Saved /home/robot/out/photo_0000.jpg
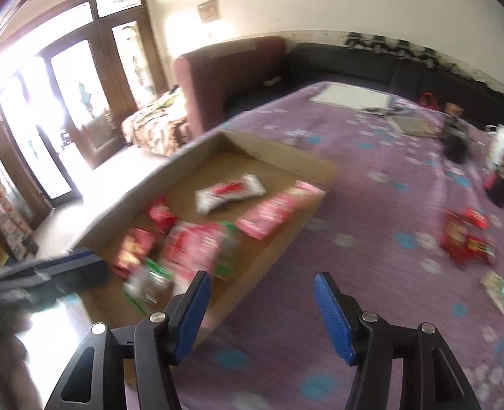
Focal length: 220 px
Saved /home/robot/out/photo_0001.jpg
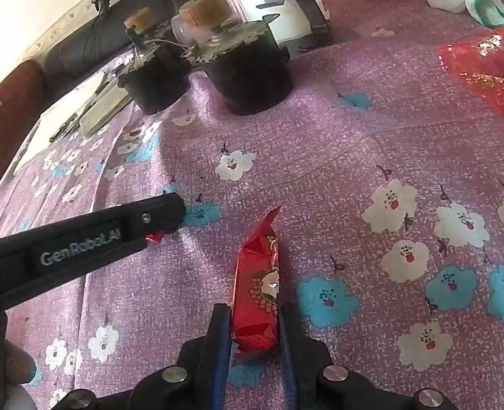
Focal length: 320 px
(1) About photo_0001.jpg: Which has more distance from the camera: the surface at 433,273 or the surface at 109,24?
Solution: The surface at 109,24.
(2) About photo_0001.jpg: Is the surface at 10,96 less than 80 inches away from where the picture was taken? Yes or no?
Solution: Yes.
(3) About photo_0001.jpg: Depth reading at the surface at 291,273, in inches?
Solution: Approx. 5.4 inches.
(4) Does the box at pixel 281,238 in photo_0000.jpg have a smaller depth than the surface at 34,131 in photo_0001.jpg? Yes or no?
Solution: Yes.
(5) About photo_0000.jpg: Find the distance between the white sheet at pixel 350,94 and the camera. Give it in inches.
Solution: Approx. 19.8 inches.
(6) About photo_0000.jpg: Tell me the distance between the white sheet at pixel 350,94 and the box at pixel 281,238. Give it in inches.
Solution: Approx. 20.3 inches.
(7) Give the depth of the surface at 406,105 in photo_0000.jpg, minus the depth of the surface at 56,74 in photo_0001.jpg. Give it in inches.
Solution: -34.9 inches.
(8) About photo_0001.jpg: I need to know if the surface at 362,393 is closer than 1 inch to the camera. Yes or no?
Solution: No.
